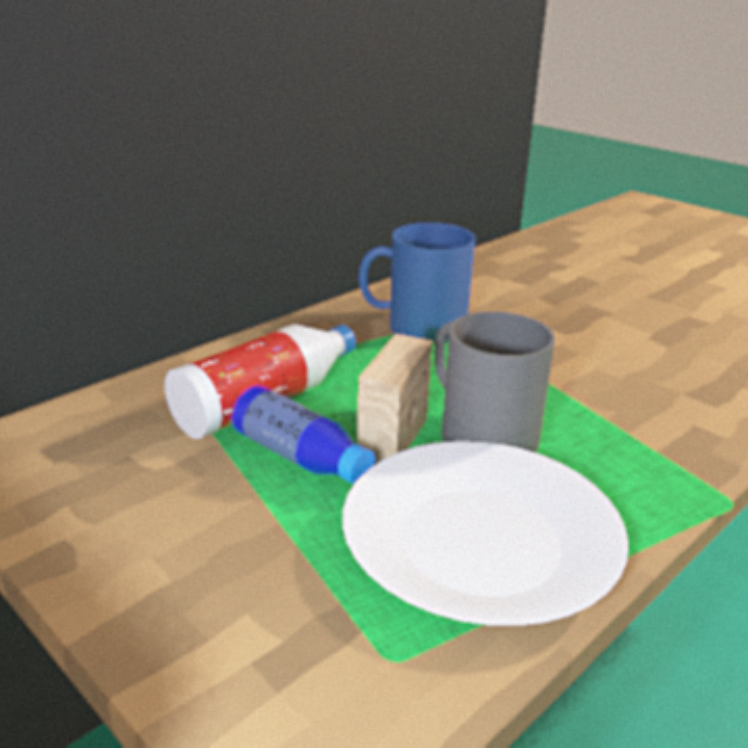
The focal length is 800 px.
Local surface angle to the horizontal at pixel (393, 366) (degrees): 0
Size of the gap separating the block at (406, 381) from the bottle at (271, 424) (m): 0.009
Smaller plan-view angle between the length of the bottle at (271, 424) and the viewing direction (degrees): 51
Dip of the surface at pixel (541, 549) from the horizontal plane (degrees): 0
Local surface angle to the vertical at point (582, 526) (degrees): 65
